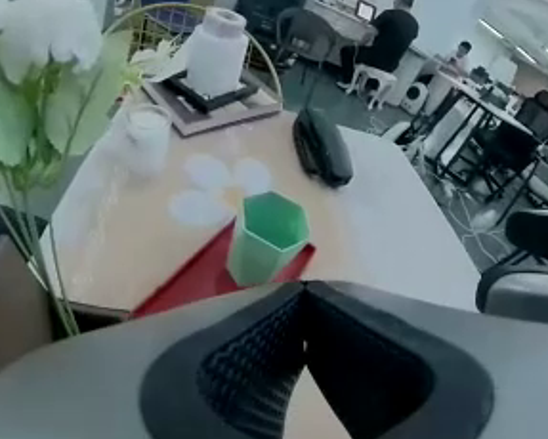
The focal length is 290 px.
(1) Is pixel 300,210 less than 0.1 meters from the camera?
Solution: no
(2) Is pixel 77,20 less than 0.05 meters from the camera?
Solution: no
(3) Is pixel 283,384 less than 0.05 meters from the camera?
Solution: no
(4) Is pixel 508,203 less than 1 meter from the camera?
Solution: no
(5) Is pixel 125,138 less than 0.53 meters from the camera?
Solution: yes
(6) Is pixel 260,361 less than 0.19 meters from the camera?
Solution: yes
